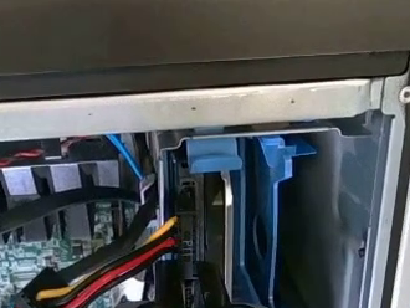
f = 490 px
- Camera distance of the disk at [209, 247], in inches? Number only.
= 6.8
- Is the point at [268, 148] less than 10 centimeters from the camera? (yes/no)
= No
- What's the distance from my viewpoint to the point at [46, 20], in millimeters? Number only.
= 118
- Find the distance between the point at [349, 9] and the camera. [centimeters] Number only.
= 13.1
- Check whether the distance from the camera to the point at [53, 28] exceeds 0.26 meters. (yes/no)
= No
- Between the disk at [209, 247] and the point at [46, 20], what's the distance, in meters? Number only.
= 0.095
